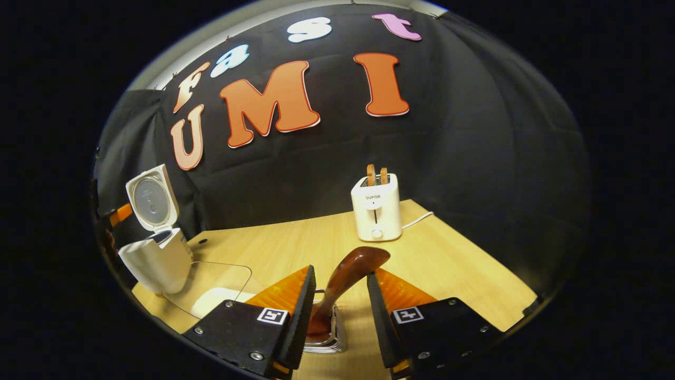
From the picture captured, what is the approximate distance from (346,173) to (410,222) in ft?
0.937

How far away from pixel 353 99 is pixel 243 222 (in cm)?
71.3

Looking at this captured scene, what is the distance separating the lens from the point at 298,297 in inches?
3.45

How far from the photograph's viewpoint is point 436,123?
49.2 cm

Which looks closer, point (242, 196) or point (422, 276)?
point (422, 276)

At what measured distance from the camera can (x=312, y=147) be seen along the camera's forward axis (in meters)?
0.539

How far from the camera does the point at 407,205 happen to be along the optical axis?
61.1cm

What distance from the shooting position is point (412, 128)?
1.673 ft

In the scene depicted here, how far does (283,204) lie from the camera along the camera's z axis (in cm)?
63.1

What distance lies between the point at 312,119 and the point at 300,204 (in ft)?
1.161

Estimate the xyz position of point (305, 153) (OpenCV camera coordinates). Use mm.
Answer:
(-114, -156, 547)

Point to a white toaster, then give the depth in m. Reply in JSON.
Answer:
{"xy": [377, 208], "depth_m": 0.393}

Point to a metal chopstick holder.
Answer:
(327, 338)

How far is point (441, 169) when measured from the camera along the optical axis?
1.797 ft

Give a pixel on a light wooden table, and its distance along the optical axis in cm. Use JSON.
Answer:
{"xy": [295, 243], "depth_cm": 50.4}

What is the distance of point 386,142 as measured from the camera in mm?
536

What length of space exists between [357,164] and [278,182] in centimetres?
29.4

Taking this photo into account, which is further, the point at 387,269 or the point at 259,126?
the point at 259,126

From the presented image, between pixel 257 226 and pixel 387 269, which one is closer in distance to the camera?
pixel 387 269

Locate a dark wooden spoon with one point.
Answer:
[345, 279]

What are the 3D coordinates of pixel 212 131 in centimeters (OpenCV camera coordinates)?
(-51.5, -28.6, 49.3)
